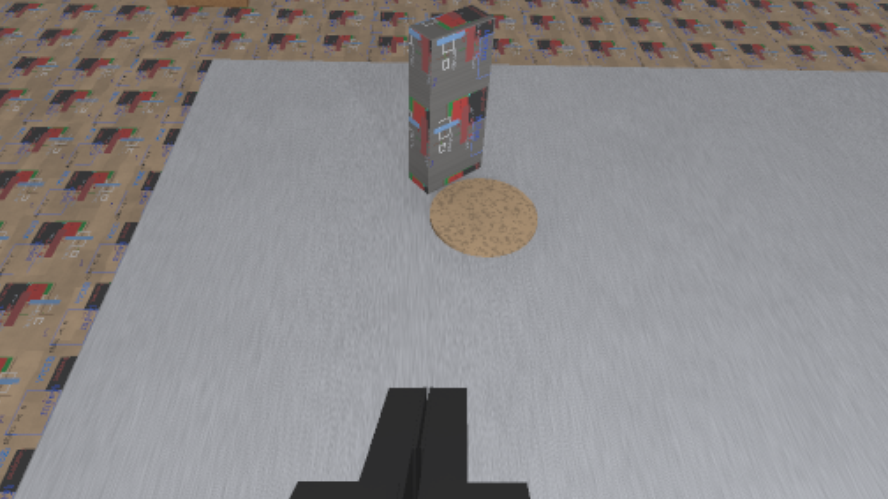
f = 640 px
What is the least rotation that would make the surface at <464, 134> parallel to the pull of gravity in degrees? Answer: Roughly 0 degrees.
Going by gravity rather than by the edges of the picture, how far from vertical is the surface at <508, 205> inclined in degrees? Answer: Roughly 90 degrees.
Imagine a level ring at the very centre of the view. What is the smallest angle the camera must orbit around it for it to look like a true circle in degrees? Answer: Roughly 43 degrees.
